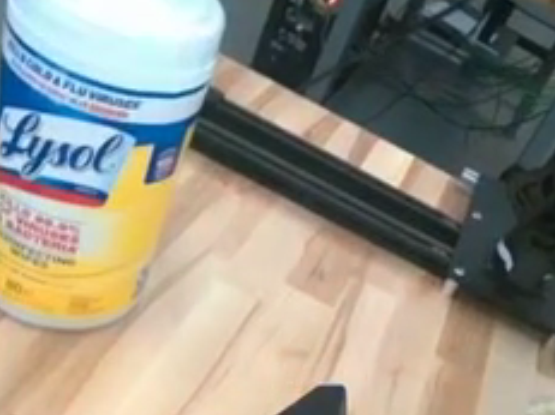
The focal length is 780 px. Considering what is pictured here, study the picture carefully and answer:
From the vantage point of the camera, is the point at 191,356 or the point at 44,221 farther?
the point at 191,356

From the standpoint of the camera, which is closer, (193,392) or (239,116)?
(193,392)

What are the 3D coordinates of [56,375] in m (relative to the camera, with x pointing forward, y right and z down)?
(0.484, -0.130, 0.101)

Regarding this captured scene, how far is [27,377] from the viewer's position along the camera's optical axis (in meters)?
0.477

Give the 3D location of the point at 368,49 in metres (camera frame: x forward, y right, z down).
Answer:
(2.540, 0.300, -0.505)

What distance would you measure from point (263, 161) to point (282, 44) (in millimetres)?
1818

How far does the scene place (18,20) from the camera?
414mm

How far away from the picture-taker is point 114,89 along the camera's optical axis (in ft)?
1.345

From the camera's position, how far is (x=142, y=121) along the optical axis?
42.3cm

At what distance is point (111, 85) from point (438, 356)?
0.334m

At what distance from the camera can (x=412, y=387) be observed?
56.6 centimetres

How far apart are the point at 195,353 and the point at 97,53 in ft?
0.708

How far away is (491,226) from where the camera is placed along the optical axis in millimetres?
721

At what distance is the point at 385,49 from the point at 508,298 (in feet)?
7.097

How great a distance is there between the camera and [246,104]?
0.814 m

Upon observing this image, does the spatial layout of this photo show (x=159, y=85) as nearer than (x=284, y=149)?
Yes

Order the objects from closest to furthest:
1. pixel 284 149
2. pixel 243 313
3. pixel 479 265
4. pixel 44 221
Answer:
1. pixel 44 221
2. pixel 243 313
3. pixel 479 265
4. pixel 284 149

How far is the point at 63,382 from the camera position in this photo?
0.482m

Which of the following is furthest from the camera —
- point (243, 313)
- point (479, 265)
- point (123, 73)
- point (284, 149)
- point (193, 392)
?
point (284, 149)

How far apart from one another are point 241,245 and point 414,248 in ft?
0.520

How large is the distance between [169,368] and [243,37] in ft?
8.332

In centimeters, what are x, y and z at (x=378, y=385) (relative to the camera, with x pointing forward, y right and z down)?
(55.8, 7.4, 13.0)

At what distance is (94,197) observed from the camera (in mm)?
448
